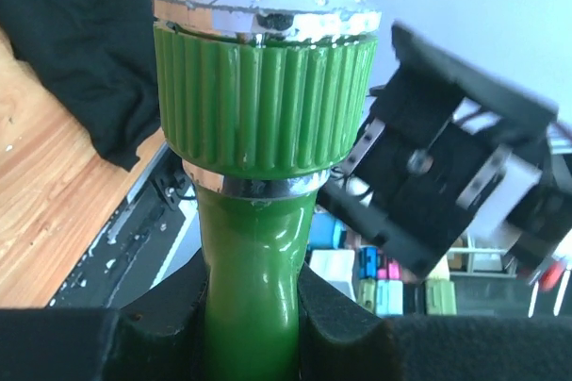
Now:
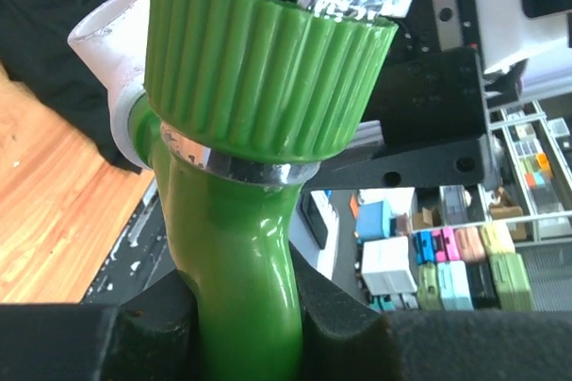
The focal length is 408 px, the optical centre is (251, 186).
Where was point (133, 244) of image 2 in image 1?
[111, 241]
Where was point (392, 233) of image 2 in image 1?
[341, 245]
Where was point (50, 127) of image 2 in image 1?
[48, 113]
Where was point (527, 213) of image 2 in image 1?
[465, 245]
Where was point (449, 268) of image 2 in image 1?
[388, 286]
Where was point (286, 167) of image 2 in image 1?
moved
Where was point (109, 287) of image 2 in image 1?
[83, 283]
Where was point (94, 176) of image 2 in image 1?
[84, 169]
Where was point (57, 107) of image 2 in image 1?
[58, 93]
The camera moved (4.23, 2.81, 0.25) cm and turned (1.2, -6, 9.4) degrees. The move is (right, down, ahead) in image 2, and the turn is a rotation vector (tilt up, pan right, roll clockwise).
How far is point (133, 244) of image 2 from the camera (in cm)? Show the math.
Same point in image 1: (111, 241)
Lens distortion: small
With the camera's turn undone = (111, 241) rotated by (-1.2, 6, -9.4) degrees = (168, 266)
Parallax in x = 168 - 133 = 35 px
Pixels from centre = 168 - 251 = -83 px
Depth = (focal length · move right - pixels from centre · move ahead) / parallax = (408 · 4.23 - (-83) · 0.25) / 35 = (1725.84 - (-20.75)) / 35 = 1746.59 / 35 = 49.9 cm
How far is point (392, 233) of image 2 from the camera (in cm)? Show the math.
Same point in image 1: (341, 245)
Lens distortion: small
With the camera's turn undone = (341, 245) rotated by (-1.2, 6, -9.4) degrees = (397, 236)
Parallax in x = 397 - 392 = 5 px, too small to triangulate
Depth by eye ≈ 405.9 cm
